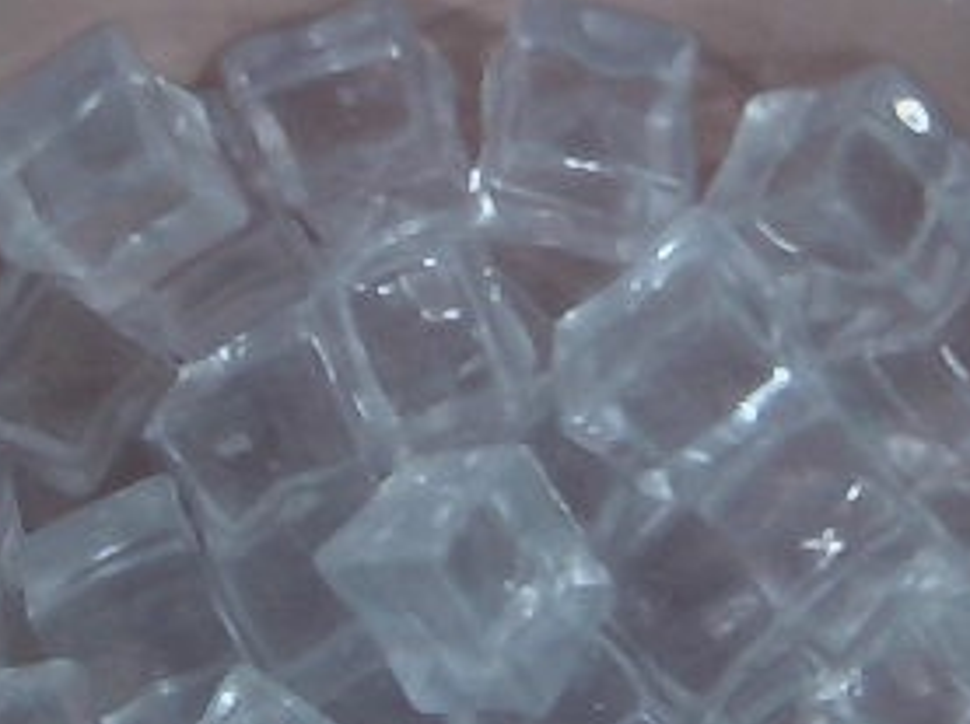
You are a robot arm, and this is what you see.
[request] If I'm looking through this camera, how far away is the ice? Give it in centimetres. Roughly is fine. Number only.
[reply] 18
[request] how wide would u say the ice is
Give it in centimetres. Roughly is fine. Number only.
[reply] 3
